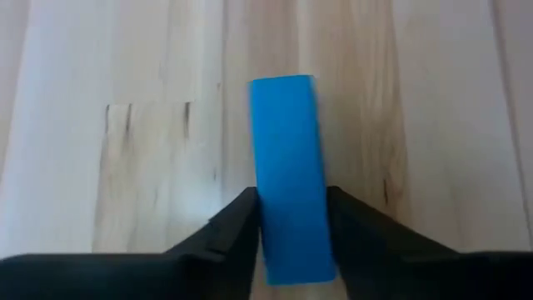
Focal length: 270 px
the blue block width estimate: 0.023 m
